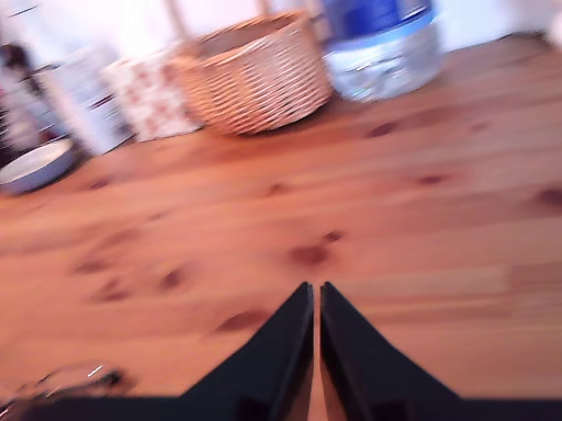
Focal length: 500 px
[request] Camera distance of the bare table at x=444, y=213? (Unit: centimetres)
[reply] 39.9 cm.
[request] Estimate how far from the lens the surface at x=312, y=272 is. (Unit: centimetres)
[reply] 39.6 cm.
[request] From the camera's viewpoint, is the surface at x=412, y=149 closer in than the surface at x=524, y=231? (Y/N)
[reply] N.
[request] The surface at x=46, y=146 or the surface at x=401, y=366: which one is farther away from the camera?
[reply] The surface at x=46, y=146.
